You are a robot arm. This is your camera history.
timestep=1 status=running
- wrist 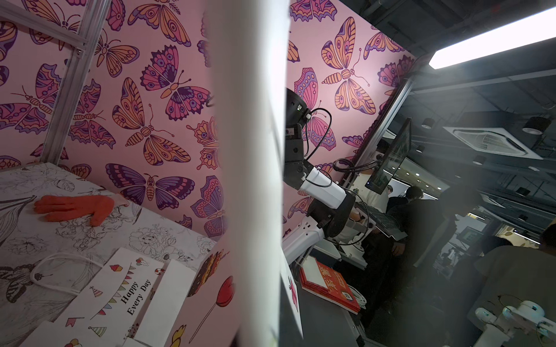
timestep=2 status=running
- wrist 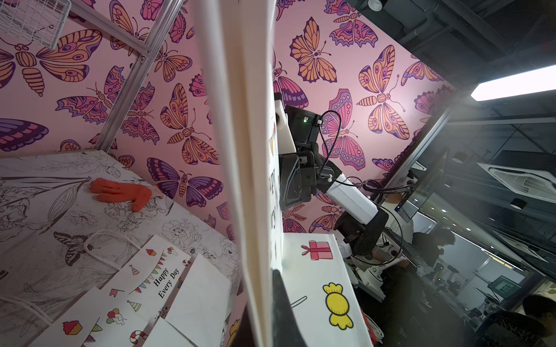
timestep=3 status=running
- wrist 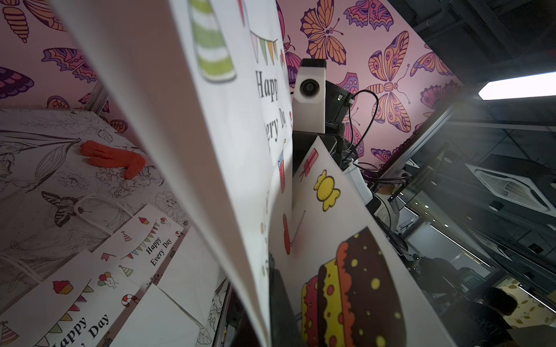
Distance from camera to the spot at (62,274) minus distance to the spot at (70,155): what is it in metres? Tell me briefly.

Something like -0.182 m.

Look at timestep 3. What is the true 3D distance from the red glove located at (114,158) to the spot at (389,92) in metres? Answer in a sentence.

I'd say 0.943 m.

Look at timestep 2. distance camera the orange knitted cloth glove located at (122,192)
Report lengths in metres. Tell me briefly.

Close to 0.620 m.

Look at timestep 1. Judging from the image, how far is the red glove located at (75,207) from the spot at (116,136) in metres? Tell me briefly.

Best guess: 0.255 m.

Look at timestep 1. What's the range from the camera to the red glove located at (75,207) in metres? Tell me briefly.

Estimated at 0.555 m.

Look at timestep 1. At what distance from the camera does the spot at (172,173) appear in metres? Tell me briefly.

Looks like 0.737 m.

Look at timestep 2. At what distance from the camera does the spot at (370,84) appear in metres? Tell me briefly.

0.715 m or so.

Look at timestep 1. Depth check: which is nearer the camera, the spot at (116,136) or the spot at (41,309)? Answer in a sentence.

The spot at (41,309) is closer to the camera.

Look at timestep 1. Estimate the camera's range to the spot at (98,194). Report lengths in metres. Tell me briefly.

0.630 m from the camera.

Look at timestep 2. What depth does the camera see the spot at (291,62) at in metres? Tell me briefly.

Close to 0.715 m.

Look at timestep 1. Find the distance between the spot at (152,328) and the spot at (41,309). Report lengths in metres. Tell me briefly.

Approximately 0.191 m.

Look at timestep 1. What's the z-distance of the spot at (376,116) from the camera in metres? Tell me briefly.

Maybe 0.741 m.

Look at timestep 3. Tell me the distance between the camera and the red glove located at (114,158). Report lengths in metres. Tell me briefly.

0.595 m from the camera.

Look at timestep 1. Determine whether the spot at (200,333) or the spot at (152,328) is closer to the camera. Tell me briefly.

Looks like the spot at (200,333).

